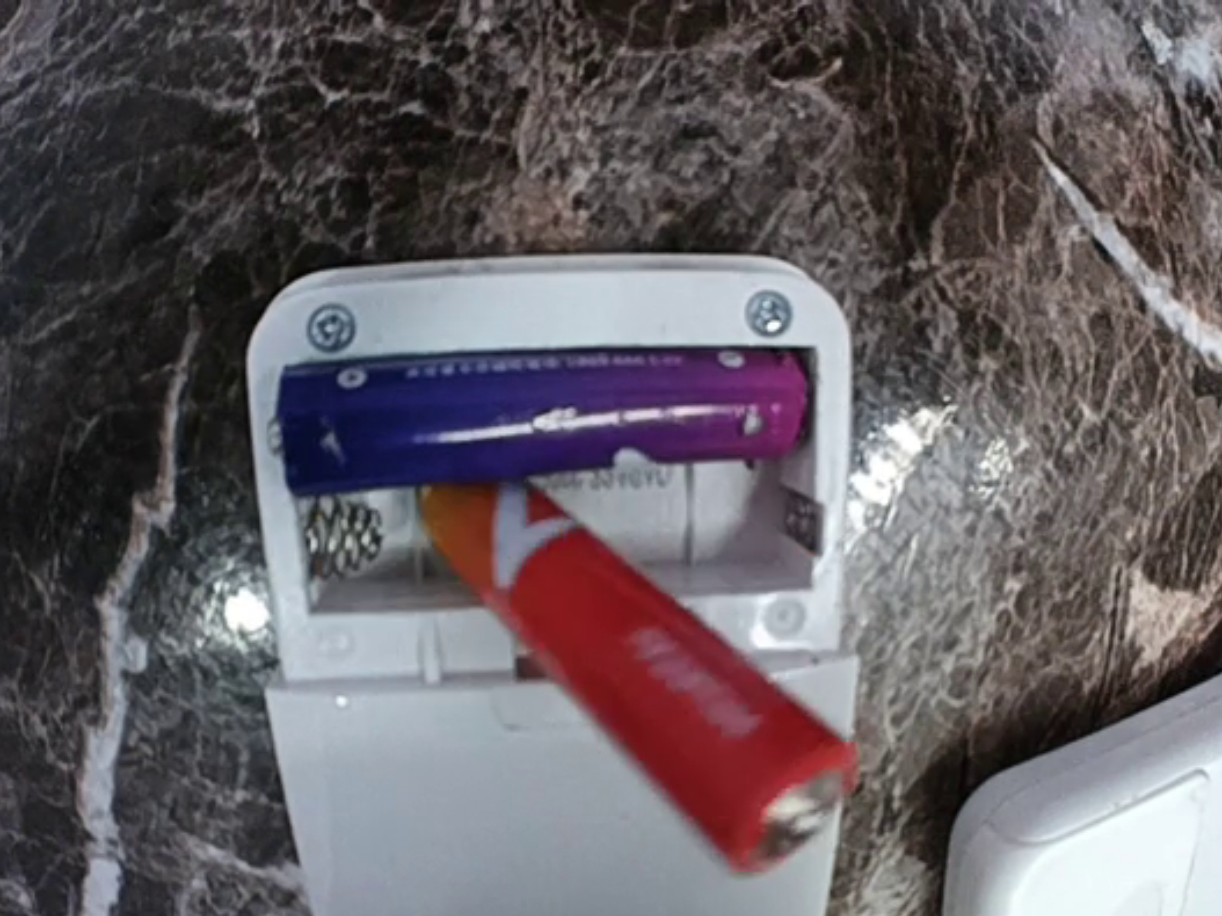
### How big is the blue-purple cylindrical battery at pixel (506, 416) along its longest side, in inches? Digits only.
1.7

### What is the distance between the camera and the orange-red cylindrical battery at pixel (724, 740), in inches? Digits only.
1.7

